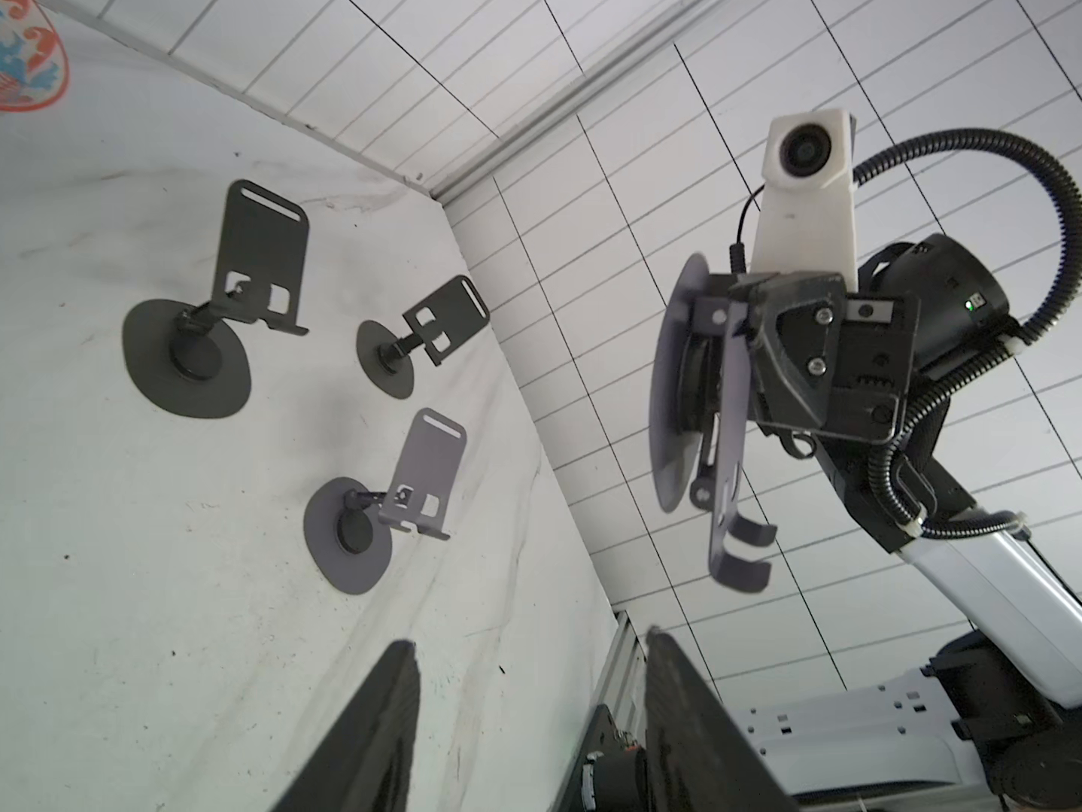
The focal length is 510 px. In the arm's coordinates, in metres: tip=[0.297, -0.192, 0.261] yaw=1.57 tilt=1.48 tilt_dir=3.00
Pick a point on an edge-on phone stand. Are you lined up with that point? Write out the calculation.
Edge-on phone stand: pixel (187, 365)
Going straight down, the gripper lands at: (512, 656)
Offset right in the image ≈ -0.037 m
Offset up in the image ≈ 0.224 m
Image right, in the arm's axes = (cos(yaw), sin(yaw)) = (cos(1.57), sin(1.57)) = (0.001, 1.000)
Image up, in the arm's axes = (-sin(yaw), cos(yaw)) = (-1.000, 0.001)
Move = offset right · image right + offset up · image up = -0.037 · (0.001, 1.000) + 0.224 · (-1.000, 0.001) = (-0.224, -0.037) m
New position = tip + move = (0.297, -0.192) + (-0.224, -0.037) = (0.073, -0.229) m
Distance to move = √((-0.224)² + (-0.037)²) = 0.227 m
Lined up (within 0.02 m)? 0.227 ≥ 0.02, so no
